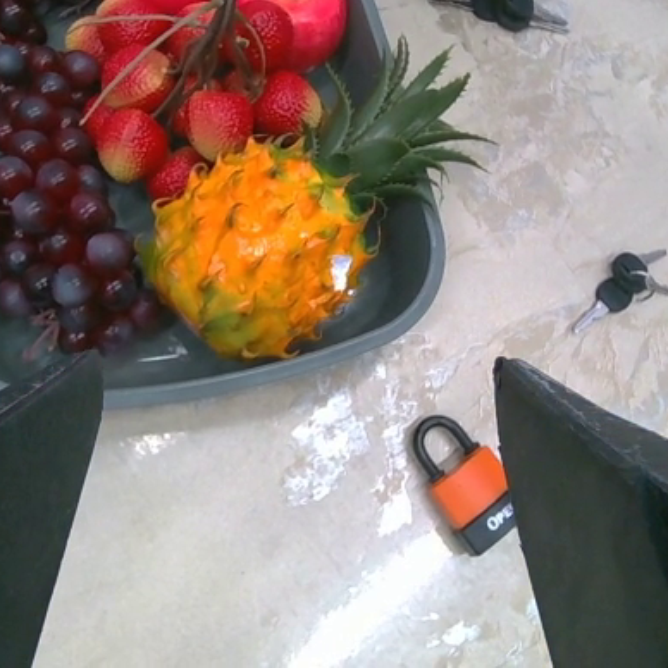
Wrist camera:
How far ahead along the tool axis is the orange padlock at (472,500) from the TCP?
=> 6.1 centimeters.
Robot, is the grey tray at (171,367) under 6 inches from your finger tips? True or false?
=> False.
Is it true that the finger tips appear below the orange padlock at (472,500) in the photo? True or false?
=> False.
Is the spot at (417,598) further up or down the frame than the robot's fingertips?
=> Down.
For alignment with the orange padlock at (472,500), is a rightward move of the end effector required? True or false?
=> True.
